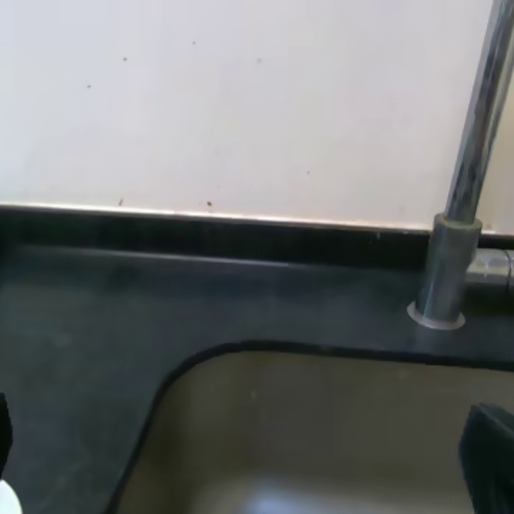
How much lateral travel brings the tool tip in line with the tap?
That's 17.4 cm to the right.
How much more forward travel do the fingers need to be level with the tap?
28.1 cm more.
